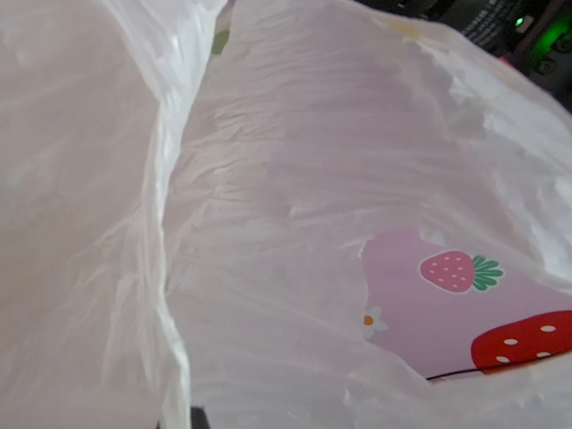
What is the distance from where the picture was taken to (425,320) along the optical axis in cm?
74.0

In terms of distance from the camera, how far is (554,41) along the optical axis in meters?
0.20

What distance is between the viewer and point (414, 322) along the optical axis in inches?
29.41

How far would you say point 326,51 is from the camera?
0.16m

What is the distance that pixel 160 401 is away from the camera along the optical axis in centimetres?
8.1

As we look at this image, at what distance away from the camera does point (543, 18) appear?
21.0 centimetres
